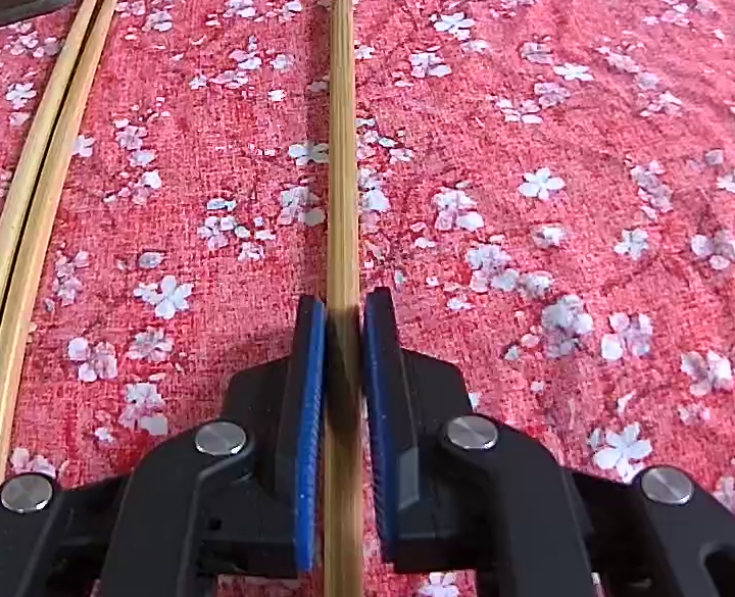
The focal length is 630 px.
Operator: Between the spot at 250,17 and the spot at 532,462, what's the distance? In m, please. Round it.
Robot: ~0.17 m.
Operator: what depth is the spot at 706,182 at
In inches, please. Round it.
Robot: ~6 in.
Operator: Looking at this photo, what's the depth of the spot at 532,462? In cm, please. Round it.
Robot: ~7 cm.
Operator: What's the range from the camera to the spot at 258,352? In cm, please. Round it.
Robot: ~13 cm.
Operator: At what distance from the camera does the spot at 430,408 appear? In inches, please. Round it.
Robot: ~3 in.
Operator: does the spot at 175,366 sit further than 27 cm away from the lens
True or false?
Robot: False.
